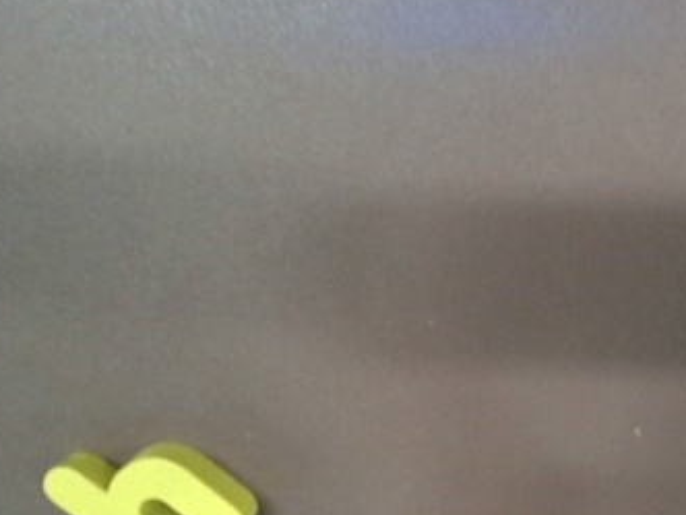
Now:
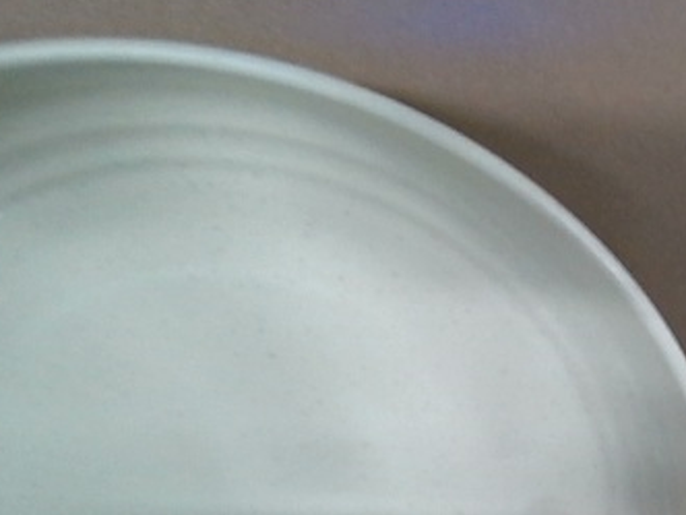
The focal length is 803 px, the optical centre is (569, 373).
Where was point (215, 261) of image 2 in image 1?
out of view
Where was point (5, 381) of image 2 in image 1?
out of view
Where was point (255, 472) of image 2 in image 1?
out of view
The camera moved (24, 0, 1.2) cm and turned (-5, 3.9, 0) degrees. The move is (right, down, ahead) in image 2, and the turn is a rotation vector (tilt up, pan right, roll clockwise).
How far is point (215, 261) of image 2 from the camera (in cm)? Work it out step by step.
In image 1: out of view, so can't triangulate
Estimated depth ≈ 14.6 cm
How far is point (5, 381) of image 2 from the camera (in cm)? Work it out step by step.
In image 1: out of view, so can't triangulate
Estimated depth ≈ 15.2 cm
